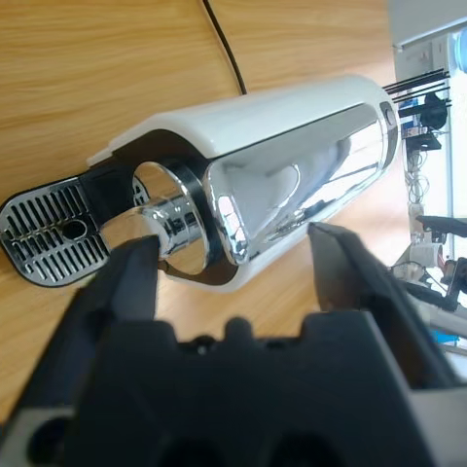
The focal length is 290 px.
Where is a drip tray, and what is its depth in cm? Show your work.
Location: (50, 237)
Edge pixels: (30, 189), (70, 282)
Size in the image = sqrt((70 - 30)^2 + (282 - 189)^2) = 101 px
Physical size: about 8.4 cm
Depth = focal length * physical size / size in the image = 290 * 8.4 / 101 = 24.1 cm
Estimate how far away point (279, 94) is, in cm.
16.0
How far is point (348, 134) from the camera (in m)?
0.186
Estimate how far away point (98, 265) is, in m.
0.273
